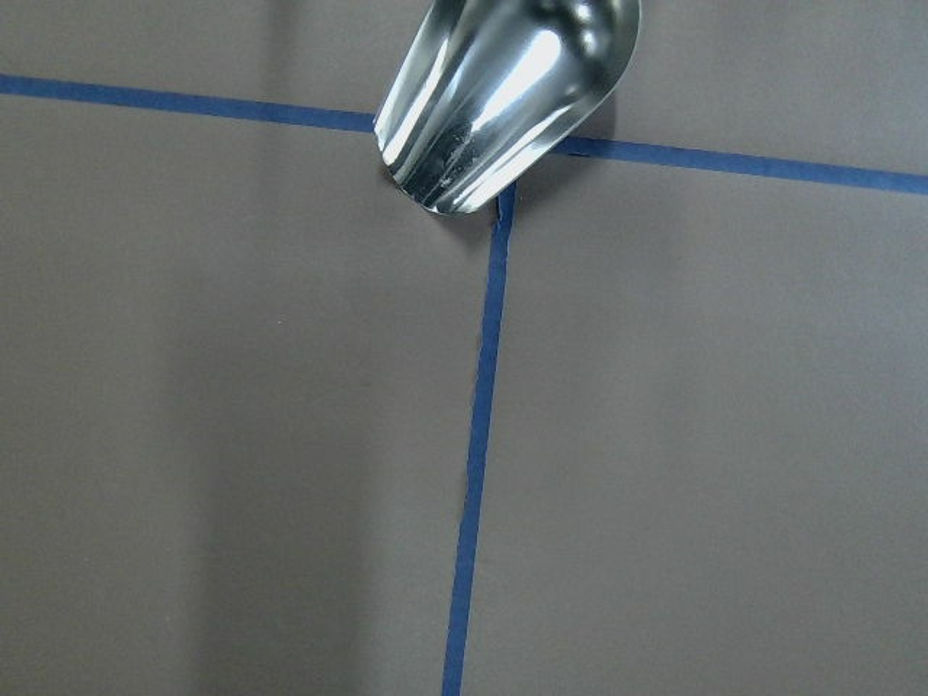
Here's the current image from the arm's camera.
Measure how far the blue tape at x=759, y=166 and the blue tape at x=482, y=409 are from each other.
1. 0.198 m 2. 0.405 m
1
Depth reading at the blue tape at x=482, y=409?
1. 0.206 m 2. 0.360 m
2
